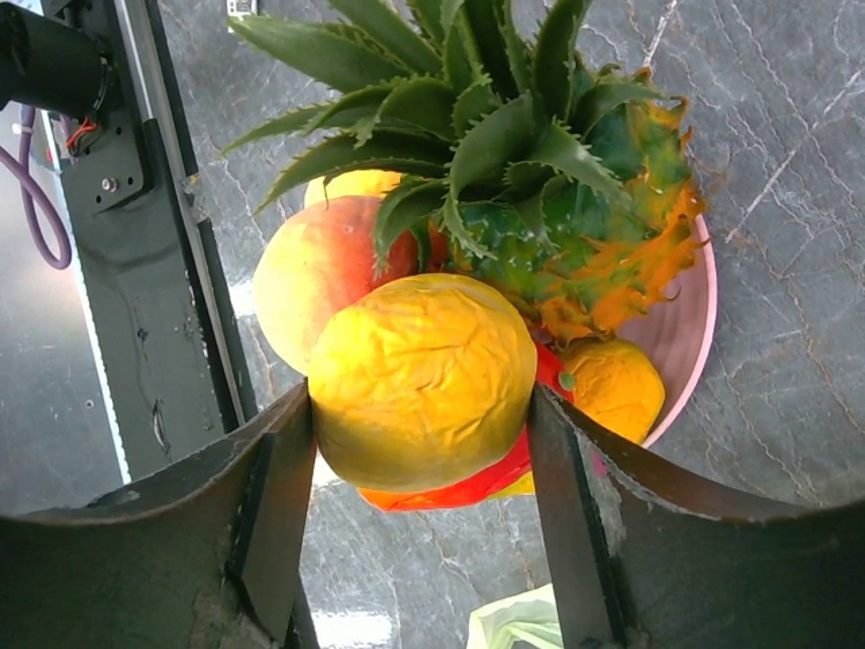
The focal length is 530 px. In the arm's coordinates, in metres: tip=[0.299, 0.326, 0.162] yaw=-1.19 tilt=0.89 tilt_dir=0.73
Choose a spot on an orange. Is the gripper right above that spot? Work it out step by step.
Orange: at (422, 380)
Spot straight below the gripper: (423, 399)
Gap right in the picture ≈ 0.009 m
Gap up in the picture ≈ 0.009 m
Picture right, in the arm's axes = (cos(yaw), sin(yaw)) = (cos(-1.19), sin(-1.19)) = (0.372, -0.928)
Picture up, in the arm's axes = (-sin(yaw), cos(yaw)) = (0.928, 0.372)
Move = gap right × picture right + gap up × picture up = 0.009 × (0.372, -0.928) + 0.009 × (0.928, 0.372) = (0.012, -0.005) m
Target = tip + move = (0.299, 0.326) + (0.012, -0.005) = (0.311, 0.321) m
Length of the move = √(0.012² + (-0.005)²) = 0.013 m
Lined up (within 0.02 m)? 0.013 < 0.02, so yes
